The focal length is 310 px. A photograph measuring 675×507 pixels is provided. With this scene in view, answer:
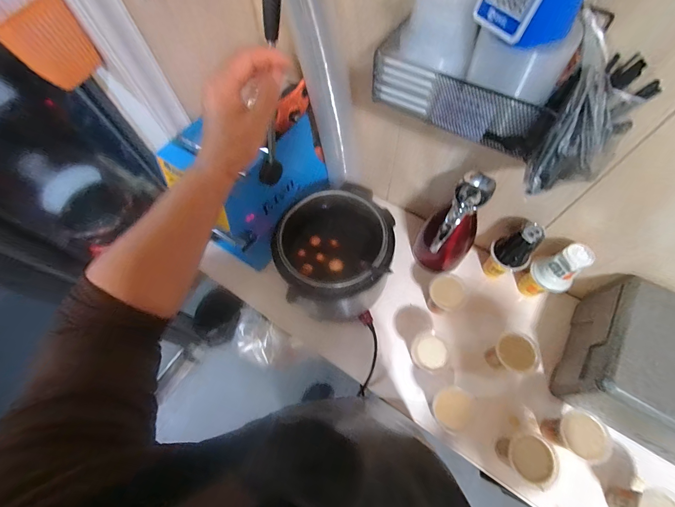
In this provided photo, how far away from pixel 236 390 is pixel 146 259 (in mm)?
1464

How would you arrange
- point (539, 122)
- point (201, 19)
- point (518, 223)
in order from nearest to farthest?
1. point (539, 122)
2. point (201, 19)
3. point (518, 223)

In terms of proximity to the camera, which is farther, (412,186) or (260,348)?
(260,348)

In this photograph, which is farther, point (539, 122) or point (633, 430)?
point (633, 430)

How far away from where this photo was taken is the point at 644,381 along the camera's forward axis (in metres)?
0.588

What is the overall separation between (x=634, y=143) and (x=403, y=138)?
421mm

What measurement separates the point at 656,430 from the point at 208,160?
2.927 feet

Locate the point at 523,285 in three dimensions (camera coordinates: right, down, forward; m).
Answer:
(0.497, 0.085, 0.827)

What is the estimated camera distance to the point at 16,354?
873mm

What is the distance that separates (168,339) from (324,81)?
1325mm

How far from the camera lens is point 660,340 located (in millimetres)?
645

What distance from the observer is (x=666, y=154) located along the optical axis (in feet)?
1.606

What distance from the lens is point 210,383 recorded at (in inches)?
60.04

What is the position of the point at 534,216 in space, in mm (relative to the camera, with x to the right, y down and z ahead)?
(461, -86, 722)

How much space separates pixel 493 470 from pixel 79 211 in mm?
1774

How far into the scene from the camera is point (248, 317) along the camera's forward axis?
0.990 m

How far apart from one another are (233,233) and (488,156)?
2.038ft

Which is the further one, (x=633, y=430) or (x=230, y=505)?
(x=633, y=430)

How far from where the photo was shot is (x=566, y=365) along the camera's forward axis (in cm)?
72.0

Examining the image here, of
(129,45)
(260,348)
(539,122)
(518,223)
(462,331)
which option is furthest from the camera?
(260,348)

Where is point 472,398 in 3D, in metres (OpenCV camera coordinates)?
(0.332, 0.355, 0.760)

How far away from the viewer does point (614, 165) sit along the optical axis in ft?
1.759

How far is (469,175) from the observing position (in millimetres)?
653
